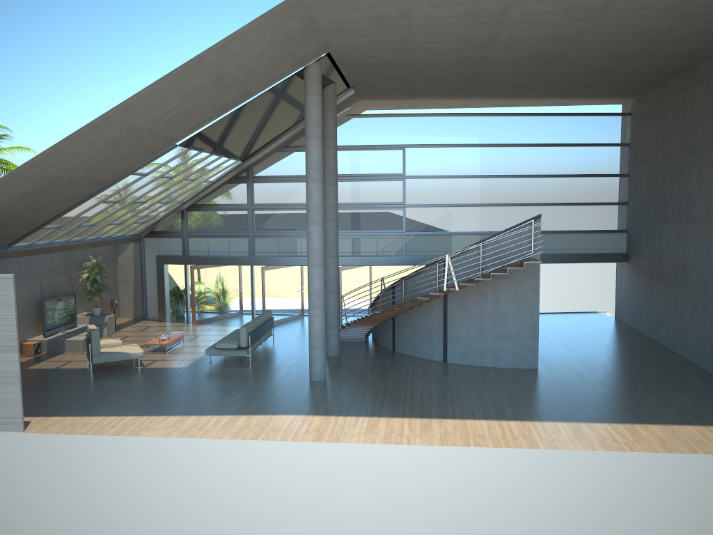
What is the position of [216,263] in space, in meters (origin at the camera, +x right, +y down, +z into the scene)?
(-4.60, -0.13, 20.26)

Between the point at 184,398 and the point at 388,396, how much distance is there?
163 inches

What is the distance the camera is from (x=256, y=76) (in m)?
12.1

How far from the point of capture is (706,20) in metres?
11.1

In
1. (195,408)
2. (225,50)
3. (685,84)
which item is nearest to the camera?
(225,50)

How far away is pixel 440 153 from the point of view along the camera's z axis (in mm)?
19389

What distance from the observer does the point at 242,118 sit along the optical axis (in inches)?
558

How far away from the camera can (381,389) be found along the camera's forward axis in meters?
13.1

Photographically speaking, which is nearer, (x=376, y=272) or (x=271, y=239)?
(x=271, y=239)

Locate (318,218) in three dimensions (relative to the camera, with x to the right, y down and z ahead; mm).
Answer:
(-824, -1066, 13409)

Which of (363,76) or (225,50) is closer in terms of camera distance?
(225,50)

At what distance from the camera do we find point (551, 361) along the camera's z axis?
1519cm

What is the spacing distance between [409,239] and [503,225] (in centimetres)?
302

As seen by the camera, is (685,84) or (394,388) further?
(685,84)

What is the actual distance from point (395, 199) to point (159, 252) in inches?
328

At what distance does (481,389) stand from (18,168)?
965cm

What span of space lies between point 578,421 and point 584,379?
2891 mm

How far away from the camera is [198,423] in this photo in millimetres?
11123

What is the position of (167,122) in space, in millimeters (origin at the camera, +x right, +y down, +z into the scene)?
(-3662, -2812, 11960)

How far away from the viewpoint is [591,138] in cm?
1965

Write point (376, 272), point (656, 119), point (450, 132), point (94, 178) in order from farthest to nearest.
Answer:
point (376, 272)
point (450, 132)
point (656, 119)
point (94, 178)

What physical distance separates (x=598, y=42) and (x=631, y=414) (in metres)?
7.38

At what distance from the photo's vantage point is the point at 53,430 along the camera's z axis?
10.8 meters
